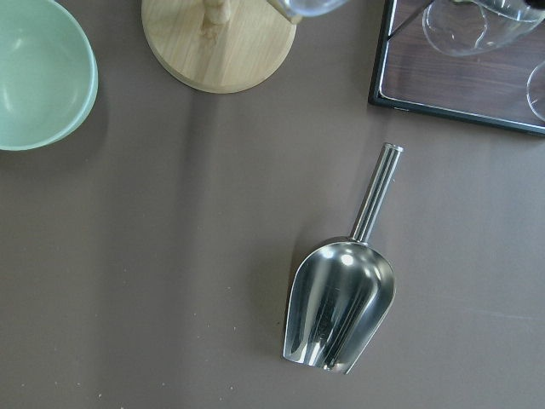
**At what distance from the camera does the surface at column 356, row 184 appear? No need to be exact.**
Somewhere near 16 in.

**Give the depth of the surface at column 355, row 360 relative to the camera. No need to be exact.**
The surface at column 355, row 360 sits about 16 in away.

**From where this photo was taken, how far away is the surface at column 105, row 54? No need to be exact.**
I'd estimate 15 in.

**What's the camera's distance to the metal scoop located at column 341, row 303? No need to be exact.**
Depth: 15 in.

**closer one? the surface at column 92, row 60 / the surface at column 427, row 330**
That would be the surface at column 92, row 60.

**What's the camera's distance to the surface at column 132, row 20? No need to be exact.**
It's about 15 in away.

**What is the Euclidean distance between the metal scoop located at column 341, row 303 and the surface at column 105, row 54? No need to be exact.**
That's roughly 13 in.

